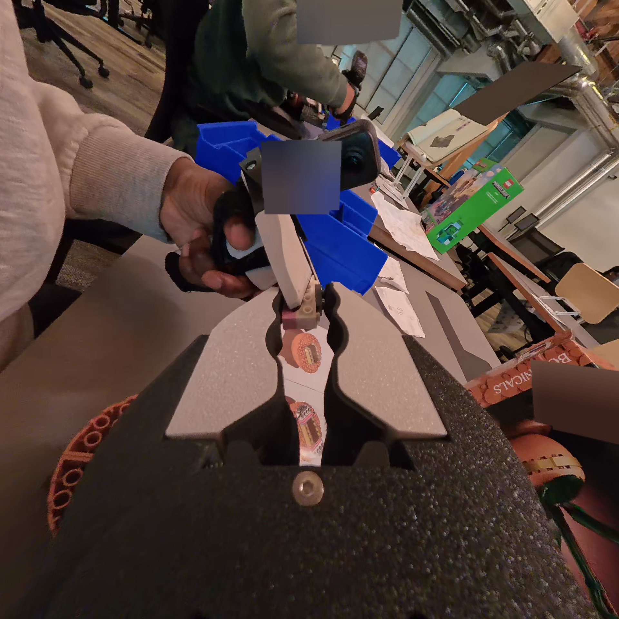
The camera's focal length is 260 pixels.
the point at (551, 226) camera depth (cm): 462.8
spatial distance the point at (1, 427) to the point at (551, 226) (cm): 653.0
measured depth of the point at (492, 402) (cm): 25.2
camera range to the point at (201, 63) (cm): 71.4
